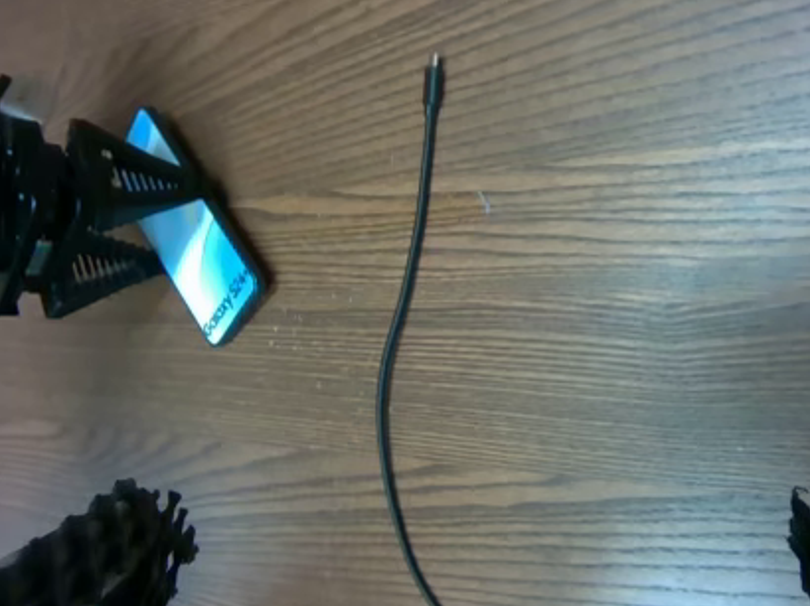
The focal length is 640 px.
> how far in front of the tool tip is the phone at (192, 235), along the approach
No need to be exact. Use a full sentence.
Looking down the gripper's axis, the fingertips are behind the phone at (192, 235) by 318 millimetres.
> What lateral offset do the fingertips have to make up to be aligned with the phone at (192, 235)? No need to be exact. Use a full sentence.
Measured left/right from the fingertips, the phone at (192, 235) sits 201 millimetres to the left.
